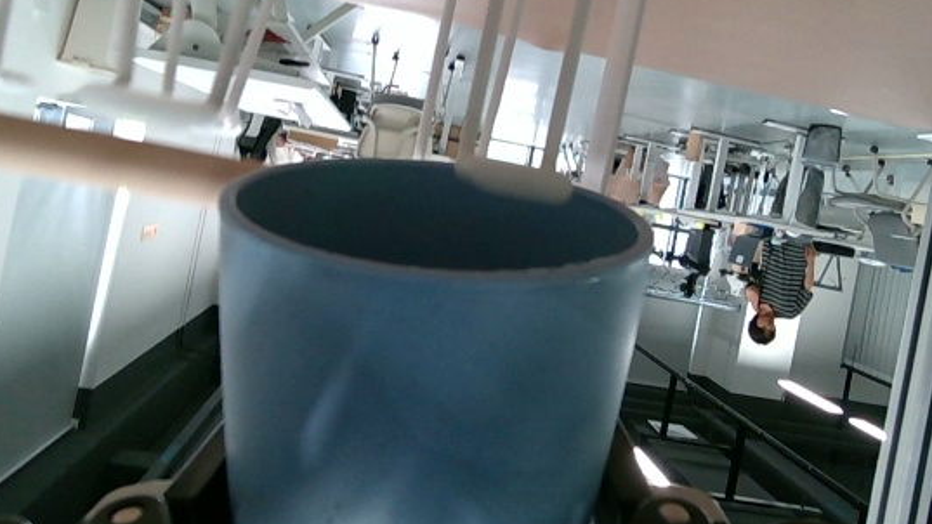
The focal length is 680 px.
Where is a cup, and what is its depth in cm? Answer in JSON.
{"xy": [427, 377], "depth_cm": 9.1}
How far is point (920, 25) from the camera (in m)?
0.412
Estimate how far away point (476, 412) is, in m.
0.093
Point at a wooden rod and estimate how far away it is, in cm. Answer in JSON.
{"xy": [63, 150], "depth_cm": 15.3}
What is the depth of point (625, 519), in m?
0.112
